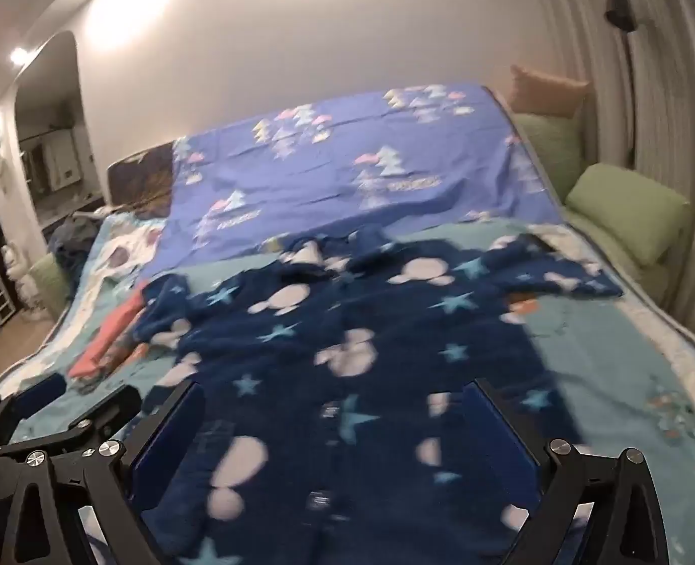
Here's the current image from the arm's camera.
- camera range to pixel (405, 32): 39.8 inches.
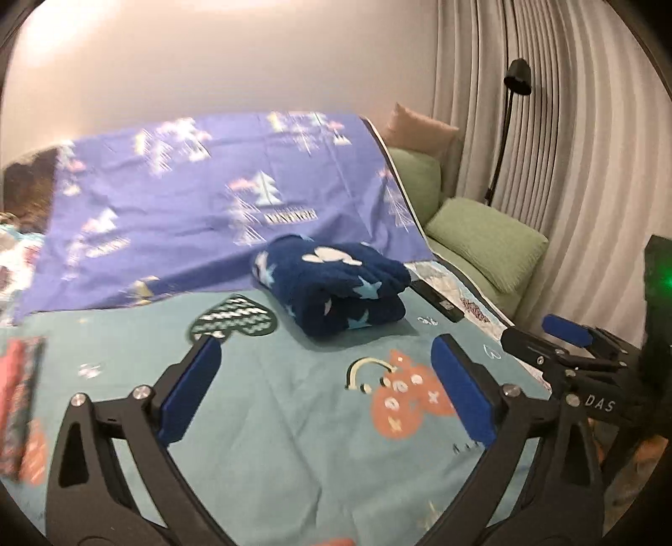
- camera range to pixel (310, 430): 8.7 inches.
